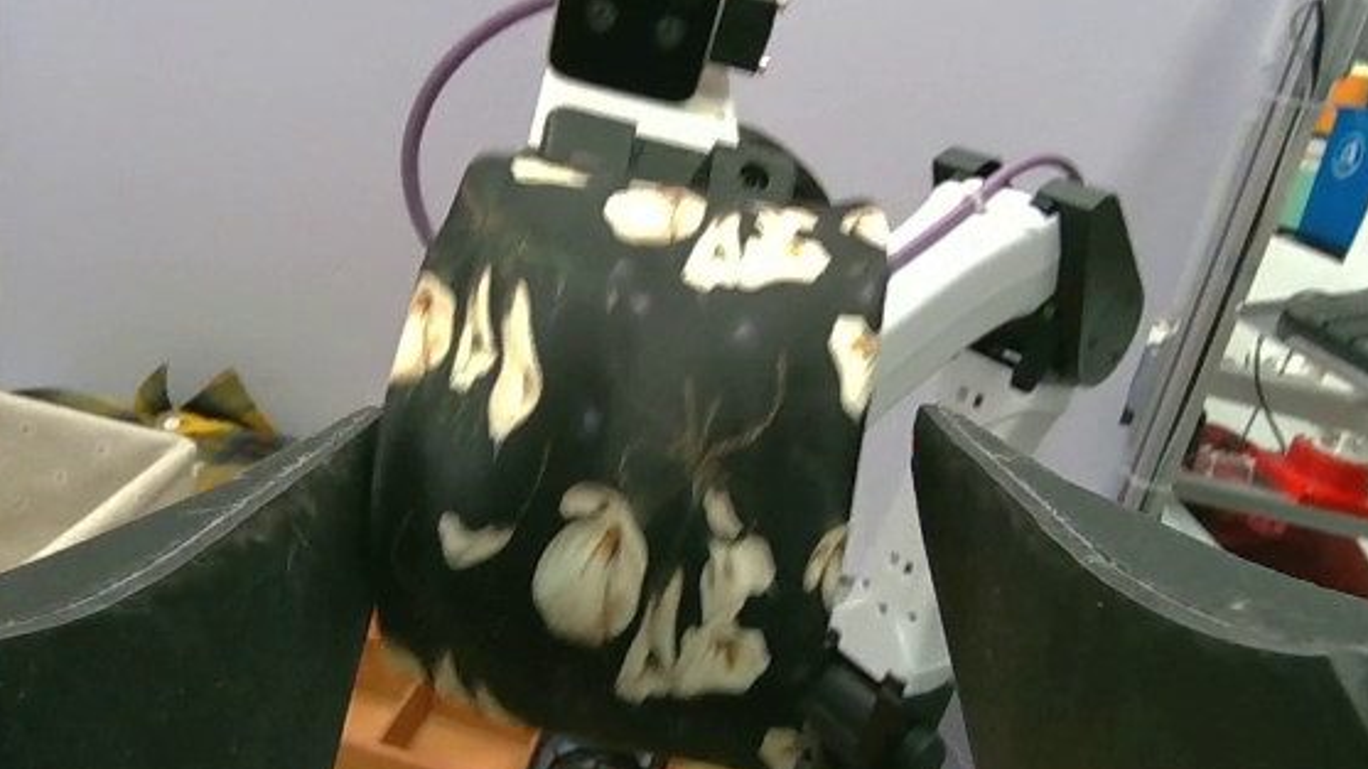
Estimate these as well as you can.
the orange divided tray at [426, 762] distance from lens = 546 mm
the coiled black flower-dotted fabric necktie at [627, 399] real width = 63 mm
